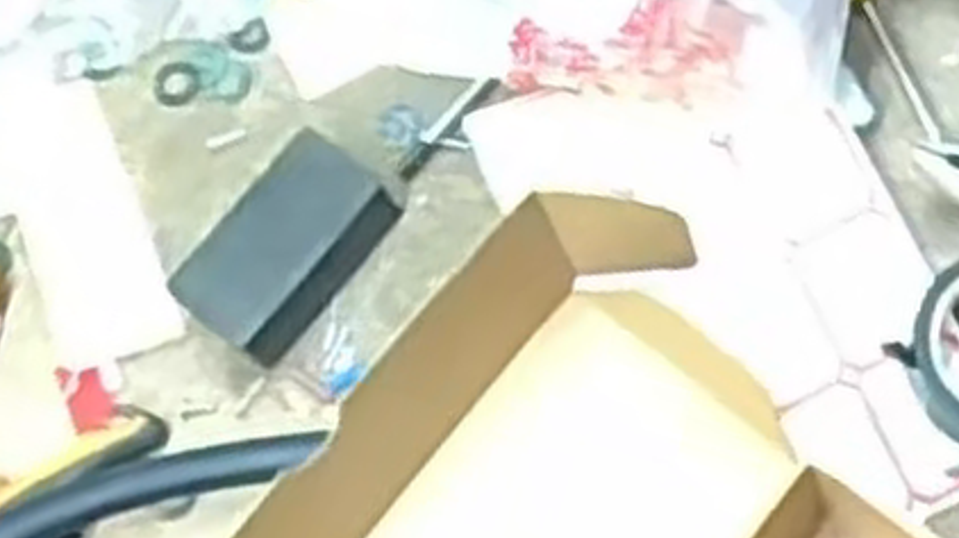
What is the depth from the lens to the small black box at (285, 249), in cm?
59.9
